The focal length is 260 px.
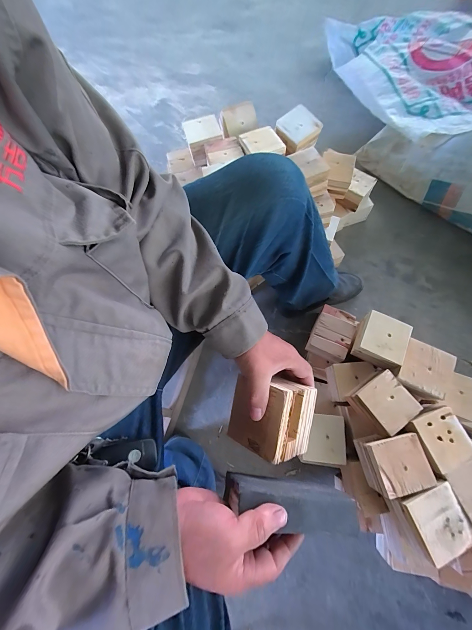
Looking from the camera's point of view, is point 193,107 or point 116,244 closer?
point 116,244

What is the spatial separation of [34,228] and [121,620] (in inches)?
12.92

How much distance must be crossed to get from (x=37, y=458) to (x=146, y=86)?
164.5cm

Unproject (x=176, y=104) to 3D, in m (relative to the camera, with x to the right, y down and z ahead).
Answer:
(-0.284, -1.019, 1.198)

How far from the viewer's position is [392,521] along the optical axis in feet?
1.702

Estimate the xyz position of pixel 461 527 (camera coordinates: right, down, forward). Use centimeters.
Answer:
(38.2, 35.5, 45.1)

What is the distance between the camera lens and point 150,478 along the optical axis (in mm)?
308

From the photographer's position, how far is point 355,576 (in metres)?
0.618

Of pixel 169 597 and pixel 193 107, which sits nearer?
pixel 169 597

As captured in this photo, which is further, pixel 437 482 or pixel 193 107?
pixel 193 107

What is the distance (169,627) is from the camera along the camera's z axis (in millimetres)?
274

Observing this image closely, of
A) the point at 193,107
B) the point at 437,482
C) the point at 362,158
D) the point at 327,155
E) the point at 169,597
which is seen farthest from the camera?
the point at 193,107

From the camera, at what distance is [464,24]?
1.340 m

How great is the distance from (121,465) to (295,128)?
2.774 ft

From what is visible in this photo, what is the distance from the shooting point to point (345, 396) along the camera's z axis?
0.579 metres

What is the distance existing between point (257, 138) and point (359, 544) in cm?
102.0

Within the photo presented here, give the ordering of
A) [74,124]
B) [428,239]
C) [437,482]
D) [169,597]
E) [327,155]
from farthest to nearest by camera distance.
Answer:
[428,239]
[327,155]
[437,482]
[169,597]
[74,124]

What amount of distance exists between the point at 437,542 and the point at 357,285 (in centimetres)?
58.7

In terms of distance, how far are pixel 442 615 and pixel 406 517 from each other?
14.53 inches

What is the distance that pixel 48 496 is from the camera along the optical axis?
0.268m

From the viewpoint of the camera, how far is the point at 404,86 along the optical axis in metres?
1.083

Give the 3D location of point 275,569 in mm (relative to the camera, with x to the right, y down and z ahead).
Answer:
(41, 258, 281)

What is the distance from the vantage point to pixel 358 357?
0.619 metres
